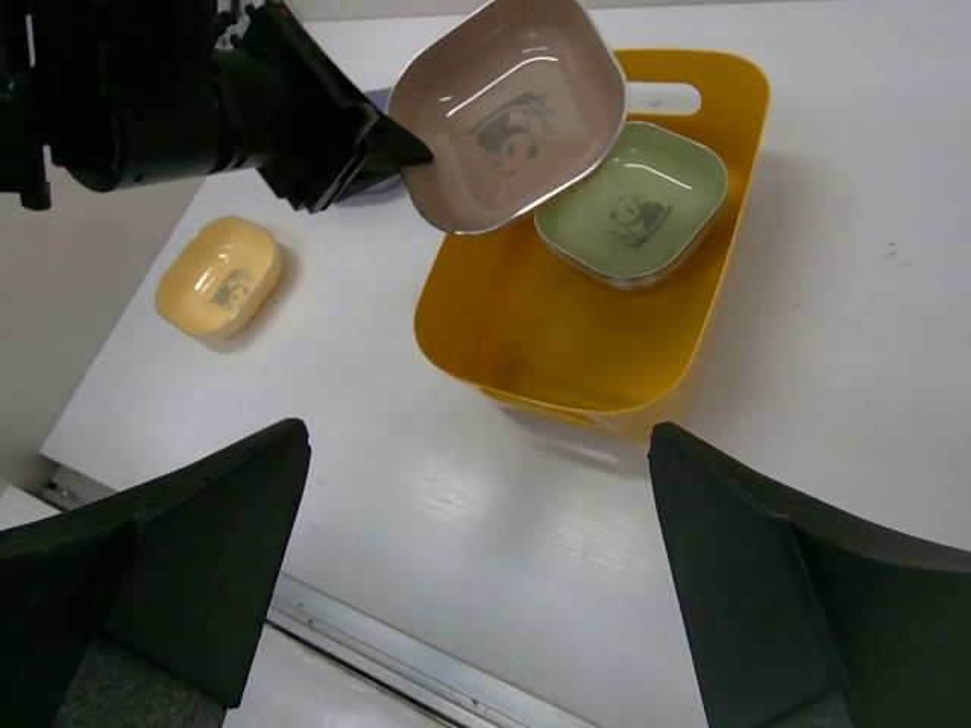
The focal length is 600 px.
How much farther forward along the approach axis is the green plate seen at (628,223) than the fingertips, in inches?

Approx. 13.9 in.

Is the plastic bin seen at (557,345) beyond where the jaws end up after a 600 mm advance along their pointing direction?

No

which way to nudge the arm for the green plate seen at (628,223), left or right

Confirmed: right.

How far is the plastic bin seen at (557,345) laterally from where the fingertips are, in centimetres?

Just about 5.6 cm right.

